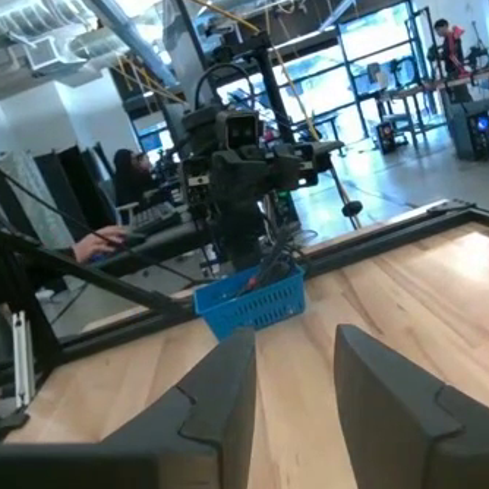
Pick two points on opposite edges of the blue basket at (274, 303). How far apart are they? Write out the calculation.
True span ≈ 13.9 cm
Edge pixels: (203, 315), (303, 282)
Span in the image = √((303 - 203)² + (315 - 282)²) = 105 px
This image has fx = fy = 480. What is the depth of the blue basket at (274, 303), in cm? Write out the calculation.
Distance from the camera = focal length · true span / span in the image = 480 · 13.9 / 105 = 63.5 cm
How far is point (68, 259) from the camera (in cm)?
74.6
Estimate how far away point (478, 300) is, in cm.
52.0
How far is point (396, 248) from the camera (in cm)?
76.5
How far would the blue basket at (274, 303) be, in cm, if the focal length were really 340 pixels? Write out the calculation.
Distance from the camera = focal length · true span / span in the image = 340 · 13.9 / 105 = 45.0 cm
